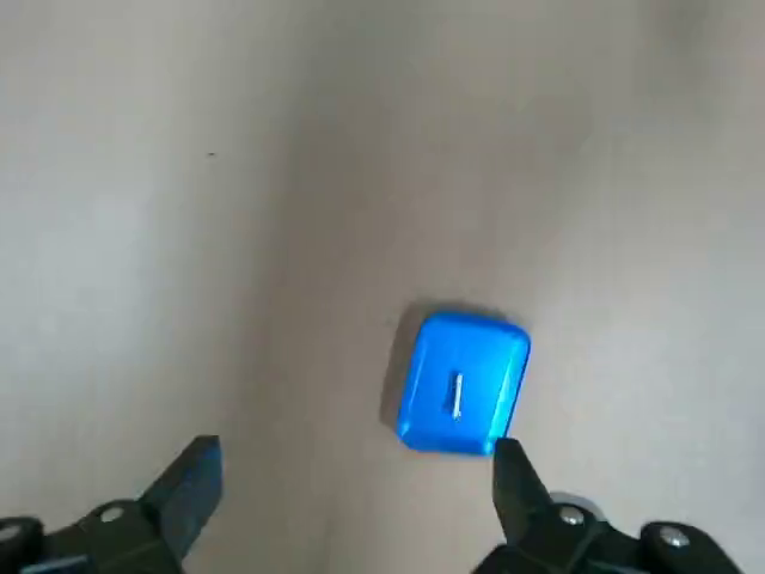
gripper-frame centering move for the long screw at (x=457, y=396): 0.058 meters to the right and 0.046 meters down.
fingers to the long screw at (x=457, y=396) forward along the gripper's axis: 0.175 meters.
